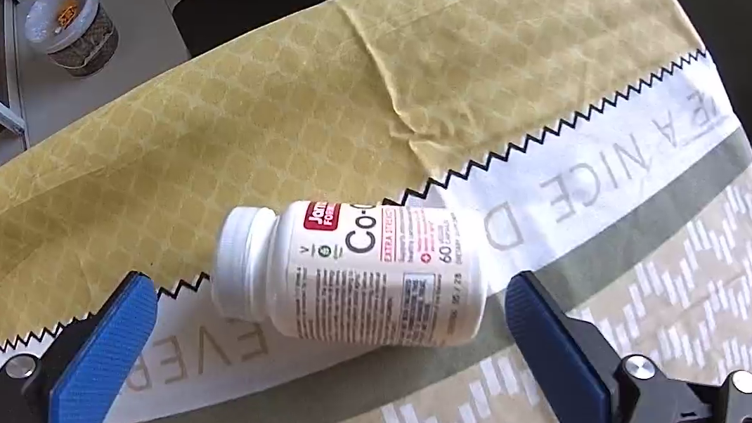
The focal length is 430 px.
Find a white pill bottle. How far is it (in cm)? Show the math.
Location: (324, 270)
Edge pixels: (345, 341), (353, 204)
Span in the image = sqrt((353 - 345)^2 + (341 - 204)^2) = 137 px
Real span ≈ 4.2 cm
Distance = focal length * real span / span in the image = 430 * 4.2 / 137 = 13.2 cm
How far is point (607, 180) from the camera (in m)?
0.167
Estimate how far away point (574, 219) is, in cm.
16.3
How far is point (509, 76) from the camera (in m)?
0.178
